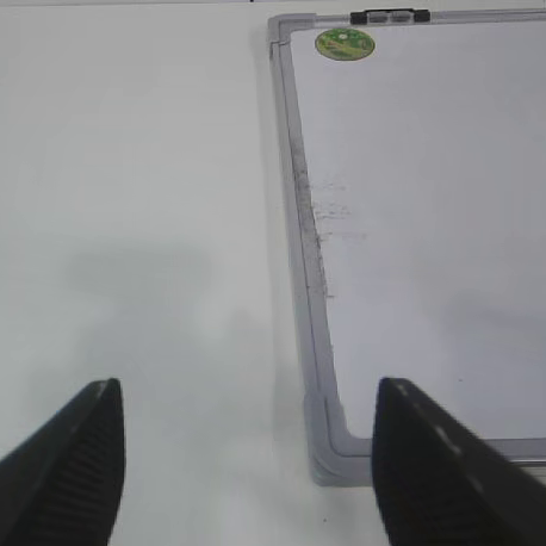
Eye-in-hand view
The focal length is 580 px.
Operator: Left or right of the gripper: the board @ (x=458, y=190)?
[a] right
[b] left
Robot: a
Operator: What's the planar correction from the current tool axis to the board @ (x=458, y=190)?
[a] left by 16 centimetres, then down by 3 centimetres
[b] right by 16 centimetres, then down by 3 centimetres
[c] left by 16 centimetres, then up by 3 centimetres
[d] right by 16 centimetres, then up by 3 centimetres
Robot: b
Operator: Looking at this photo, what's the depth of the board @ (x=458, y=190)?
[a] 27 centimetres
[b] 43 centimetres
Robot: b
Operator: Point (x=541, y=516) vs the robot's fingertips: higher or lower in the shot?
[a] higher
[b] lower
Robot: b
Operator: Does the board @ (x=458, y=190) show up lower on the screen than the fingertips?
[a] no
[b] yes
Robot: a
